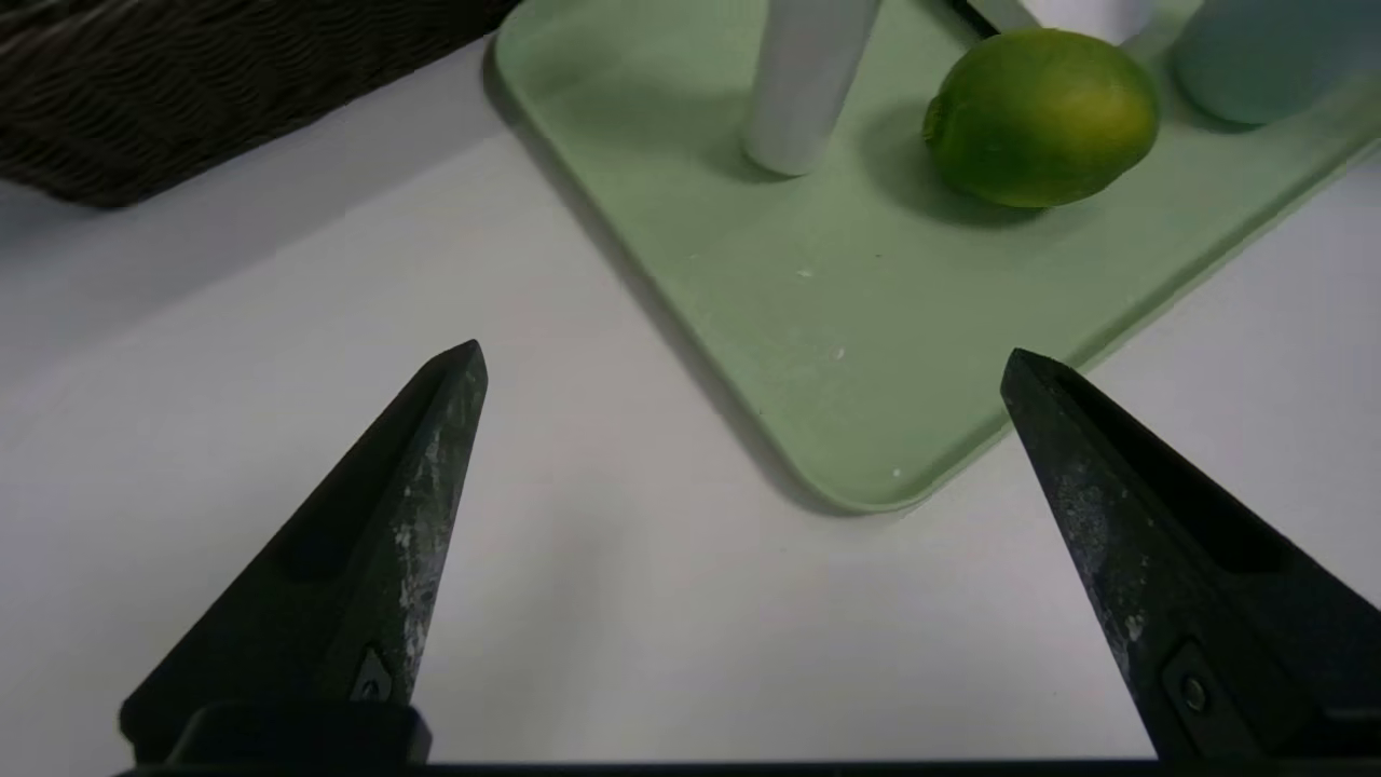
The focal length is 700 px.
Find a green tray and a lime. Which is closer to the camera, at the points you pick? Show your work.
Green tray: at (856, 287), depth ≈ 28.3 cm
Lime: at (1042, 117), depth ≈ 24.6 cm
Depths: 24.6 < 28.3
Closer: lime
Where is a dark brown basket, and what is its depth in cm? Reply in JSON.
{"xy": [151, 84], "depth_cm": 22.4}
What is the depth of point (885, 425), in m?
0.265
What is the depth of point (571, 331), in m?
0.272
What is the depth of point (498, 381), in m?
0.264
